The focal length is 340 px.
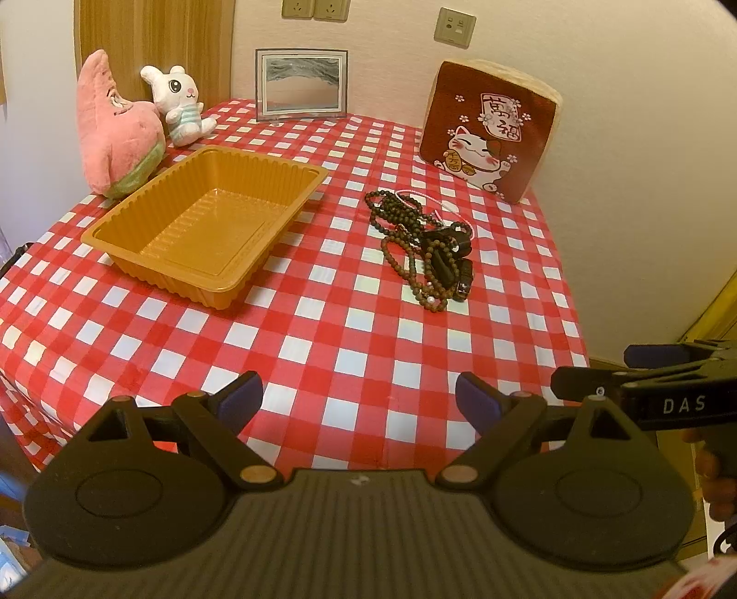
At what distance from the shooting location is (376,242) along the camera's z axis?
463 millimetres

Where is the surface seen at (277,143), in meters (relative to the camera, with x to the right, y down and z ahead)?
(-0.166, -0.297, 0.634)

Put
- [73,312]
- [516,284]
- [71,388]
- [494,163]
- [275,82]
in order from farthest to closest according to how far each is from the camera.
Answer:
1. [275,82]
2. [494,163]
3. [516,284]
4. [73,312]
5. [71,388]

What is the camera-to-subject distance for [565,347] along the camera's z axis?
1.223 feet

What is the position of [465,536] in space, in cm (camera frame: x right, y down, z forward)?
(1.7, 3.9, 4.2)

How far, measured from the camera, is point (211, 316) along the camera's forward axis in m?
0.332

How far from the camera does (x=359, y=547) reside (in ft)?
0.137

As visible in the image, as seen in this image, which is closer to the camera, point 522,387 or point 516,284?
point 522,387

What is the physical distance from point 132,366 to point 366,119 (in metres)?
0.781

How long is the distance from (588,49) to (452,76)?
441mm

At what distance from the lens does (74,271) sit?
333mm

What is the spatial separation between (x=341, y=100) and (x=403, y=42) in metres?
0.218

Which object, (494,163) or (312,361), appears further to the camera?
(494,163)

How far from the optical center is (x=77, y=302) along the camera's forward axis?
11.96 inches

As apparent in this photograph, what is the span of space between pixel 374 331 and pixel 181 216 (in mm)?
321

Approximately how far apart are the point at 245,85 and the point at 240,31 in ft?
0.562

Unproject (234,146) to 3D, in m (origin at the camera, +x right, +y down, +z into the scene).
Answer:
(-0.248, -0.289, 0.610)

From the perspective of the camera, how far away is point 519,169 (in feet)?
1.827

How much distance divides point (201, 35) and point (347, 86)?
38.9cm

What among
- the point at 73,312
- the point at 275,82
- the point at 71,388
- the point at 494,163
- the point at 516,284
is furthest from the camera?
the point at 275,82

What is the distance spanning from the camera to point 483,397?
0.361 ft

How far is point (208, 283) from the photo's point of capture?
0.280 meters
